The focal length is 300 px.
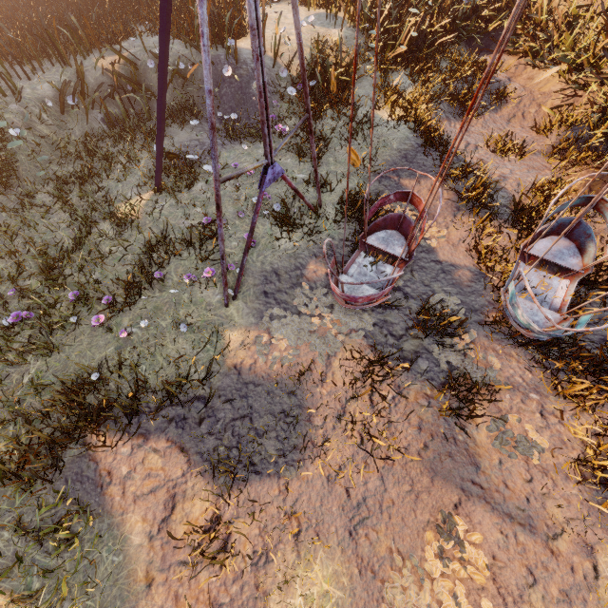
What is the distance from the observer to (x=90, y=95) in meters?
8.38

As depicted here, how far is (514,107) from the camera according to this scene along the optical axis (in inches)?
359

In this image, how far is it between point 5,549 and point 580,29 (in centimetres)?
1654

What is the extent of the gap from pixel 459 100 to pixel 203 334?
982 cm

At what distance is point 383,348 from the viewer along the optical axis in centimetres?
457

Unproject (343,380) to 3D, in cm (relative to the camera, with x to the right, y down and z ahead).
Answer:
(55, 108, 427)

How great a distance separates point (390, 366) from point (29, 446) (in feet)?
16.7

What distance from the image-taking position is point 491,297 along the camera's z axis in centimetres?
545

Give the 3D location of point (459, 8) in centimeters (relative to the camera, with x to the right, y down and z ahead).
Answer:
(540, -1028, 1056)

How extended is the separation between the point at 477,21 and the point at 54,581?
17123mm

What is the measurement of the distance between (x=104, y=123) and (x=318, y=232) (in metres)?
7.30

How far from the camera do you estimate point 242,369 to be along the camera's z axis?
4586mm

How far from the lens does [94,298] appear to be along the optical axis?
16.3 feet

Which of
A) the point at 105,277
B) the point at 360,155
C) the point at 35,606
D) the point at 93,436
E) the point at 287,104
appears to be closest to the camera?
the point at 35,606

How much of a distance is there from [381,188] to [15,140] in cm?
832

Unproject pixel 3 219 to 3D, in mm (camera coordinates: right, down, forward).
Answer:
(-6410, -1792, 6480)

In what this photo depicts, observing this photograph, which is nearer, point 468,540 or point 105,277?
point 468,540

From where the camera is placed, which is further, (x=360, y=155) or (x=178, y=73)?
(x=178, y=73)

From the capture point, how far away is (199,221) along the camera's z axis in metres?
6.27

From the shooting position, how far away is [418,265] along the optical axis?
6.00m

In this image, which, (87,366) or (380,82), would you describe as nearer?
(87,366)

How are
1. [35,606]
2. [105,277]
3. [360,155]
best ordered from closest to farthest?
[35,606], [105,277], [360,155]

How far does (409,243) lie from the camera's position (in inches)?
218
